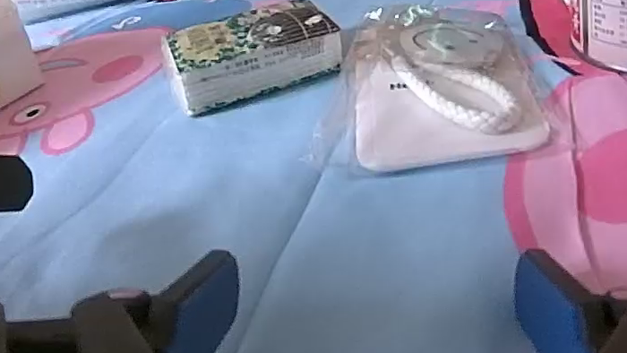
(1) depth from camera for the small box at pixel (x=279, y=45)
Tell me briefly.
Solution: The distance between the lens and the small box at pixel (x=279, y=45) is 28.4 centimetres.
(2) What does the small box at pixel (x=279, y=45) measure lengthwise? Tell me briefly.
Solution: The span of the small box at pixel (x=279, y=45) along its longest direction is 7.6 centimetres.
